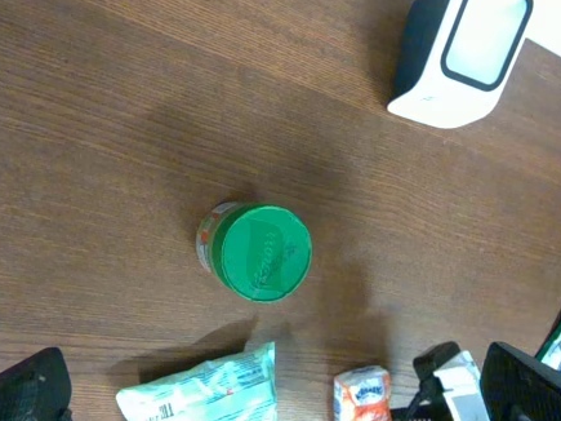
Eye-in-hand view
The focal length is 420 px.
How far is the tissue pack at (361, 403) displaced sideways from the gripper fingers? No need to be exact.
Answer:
Right by 8 cm
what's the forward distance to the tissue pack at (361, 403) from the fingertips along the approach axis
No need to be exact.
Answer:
~20 cm
